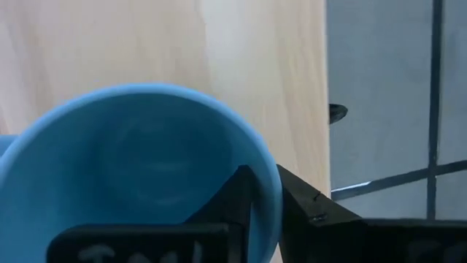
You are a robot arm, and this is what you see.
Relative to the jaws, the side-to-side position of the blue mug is 0.071 meters left.
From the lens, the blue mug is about 0.133 meters away.
